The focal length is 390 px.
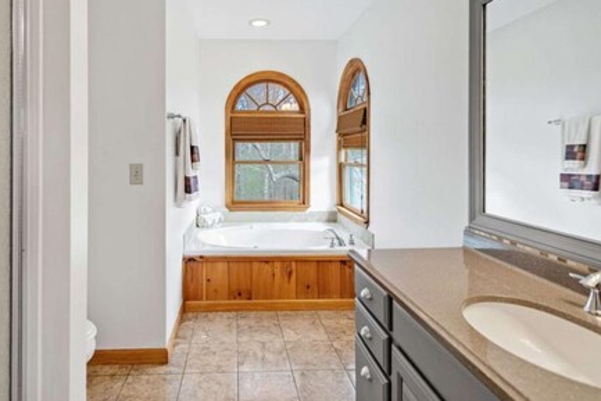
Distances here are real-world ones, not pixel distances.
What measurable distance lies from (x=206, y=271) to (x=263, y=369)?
1.03 meters

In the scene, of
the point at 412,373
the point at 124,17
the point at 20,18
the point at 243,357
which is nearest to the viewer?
the point at 20,18

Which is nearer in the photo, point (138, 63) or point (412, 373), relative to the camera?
point (412, 373)

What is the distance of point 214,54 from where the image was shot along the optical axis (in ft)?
13.2

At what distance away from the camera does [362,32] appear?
3399mm

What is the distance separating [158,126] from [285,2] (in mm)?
1591

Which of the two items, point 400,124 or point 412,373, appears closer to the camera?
point 412,373

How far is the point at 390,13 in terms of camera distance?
2.77 m

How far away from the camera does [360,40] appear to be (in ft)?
11.4

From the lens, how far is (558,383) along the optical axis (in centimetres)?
84

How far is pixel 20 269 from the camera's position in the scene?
105 centimetres

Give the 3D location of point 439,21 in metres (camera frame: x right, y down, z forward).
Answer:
(0.72, -0.95, 2.11)

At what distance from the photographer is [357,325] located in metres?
1.78

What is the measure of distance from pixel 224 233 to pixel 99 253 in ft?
5.44

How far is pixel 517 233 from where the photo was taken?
1.63 m

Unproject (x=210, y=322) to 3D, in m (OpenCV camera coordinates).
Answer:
(-0.71, 0.93, 3.01)

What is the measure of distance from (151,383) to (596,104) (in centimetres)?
236

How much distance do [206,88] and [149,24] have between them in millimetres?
1881

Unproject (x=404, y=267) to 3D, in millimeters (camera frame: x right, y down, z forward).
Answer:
(389, 251, 1607)

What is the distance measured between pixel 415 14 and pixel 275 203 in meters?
2.44

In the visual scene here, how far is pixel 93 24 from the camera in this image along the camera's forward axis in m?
2.11

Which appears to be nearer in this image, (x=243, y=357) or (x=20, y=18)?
(x=20, y=18)

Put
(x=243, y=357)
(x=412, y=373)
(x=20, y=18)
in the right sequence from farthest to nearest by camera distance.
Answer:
(x=243, y=357) → (x=412, y=373) → (x=20, y=18)
